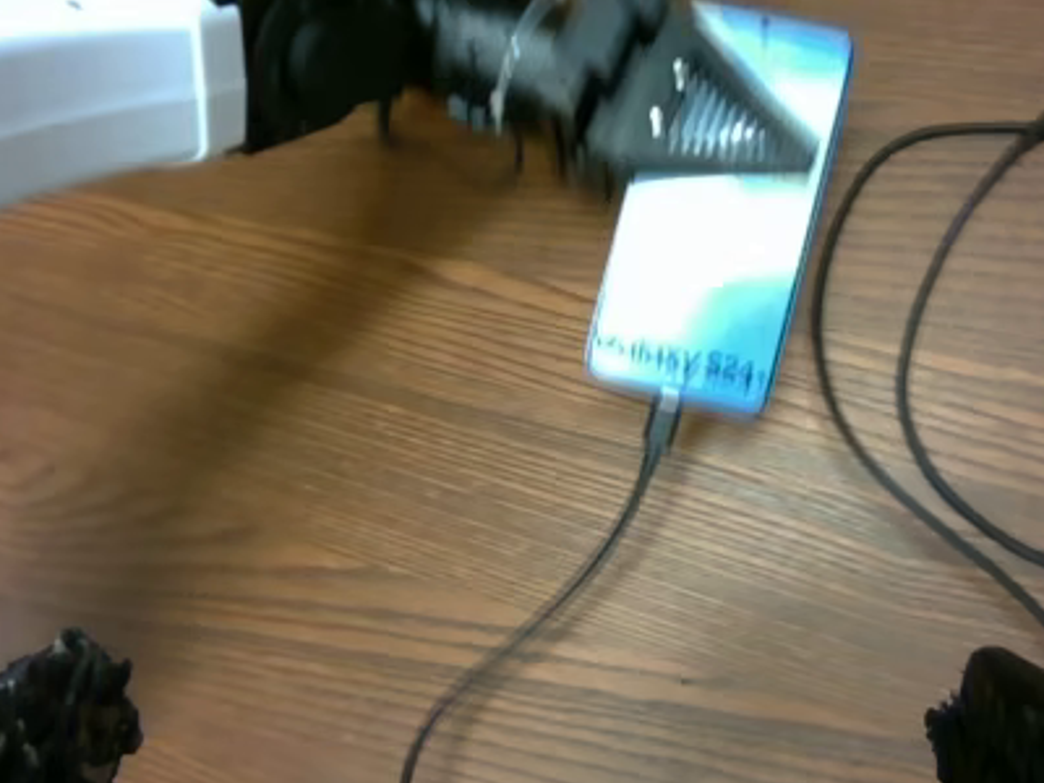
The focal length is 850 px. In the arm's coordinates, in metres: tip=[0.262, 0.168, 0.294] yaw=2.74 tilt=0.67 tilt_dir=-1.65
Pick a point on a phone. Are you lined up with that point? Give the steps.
Phone: pixel (716, 233)
Going straight down, the gripper lands at: (713, 589)
Error right in the picture ≈ 0.009 m
Error up in the picture ≈ 0.142 m
Picture right, in the arm's axes = (cos(yaw), sin(yaw)) = (cos(2.74), sin(2.74)) = (-0.920, 0.391)
Picture up, in the arm's axes = (-sin(yaw), cos(yaw)) = (-0.391, -0.920)
Move = error right · picture right + error up · picture up = 0.009 · (-0.920, 0.391) + 0.142 · (-0.391, -0.920) = (-0.064, -0.127) m
New position = tip + move = (0.262, 0.168) + (-0.064, -0.127) = (0.198, 0.041) m
Length of the move = √((-0.064)² + (-0.127)²) = 0.142 m
Lined up (within 0.02 m)? 0.142 ≥ 0.02, so no
